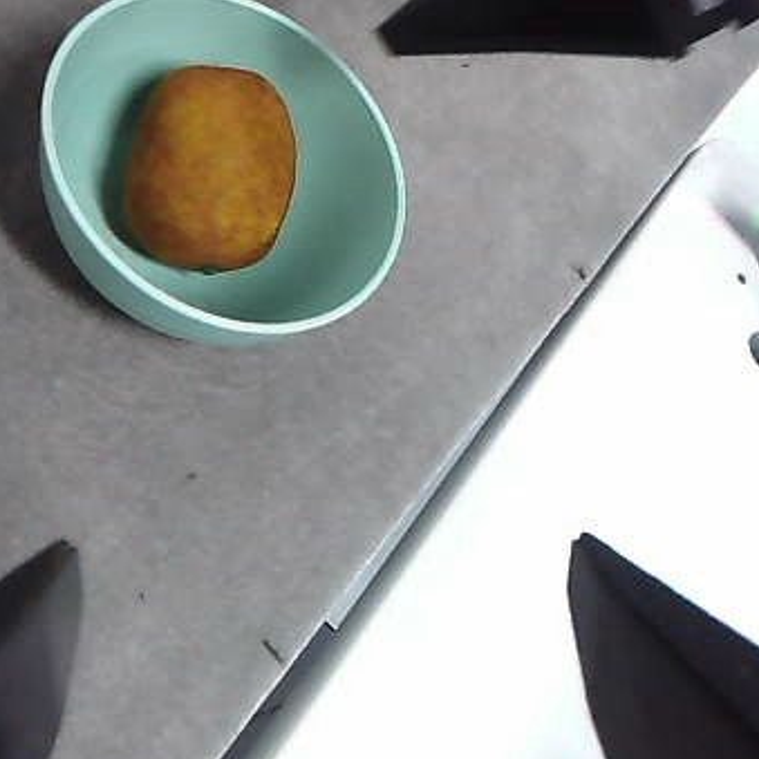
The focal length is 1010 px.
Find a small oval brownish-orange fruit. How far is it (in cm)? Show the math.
Pixel: (209, 180)
Edges: (190, 267), (234, 68)
Size in the image = sqrt((234 - 190)^2 + (267 - 68)^2) = 204 px
Actual size: about 6.7 cm
Distance from the camera = focal length * actual size / size in the image = 1010 * 6.7 / 204 = 33.2 cm
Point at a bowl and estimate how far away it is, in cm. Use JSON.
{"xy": [328, 263], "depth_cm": 34.4}
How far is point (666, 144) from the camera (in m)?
0.508
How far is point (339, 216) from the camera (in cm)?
35.2
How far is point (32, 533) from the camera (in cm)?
29.8
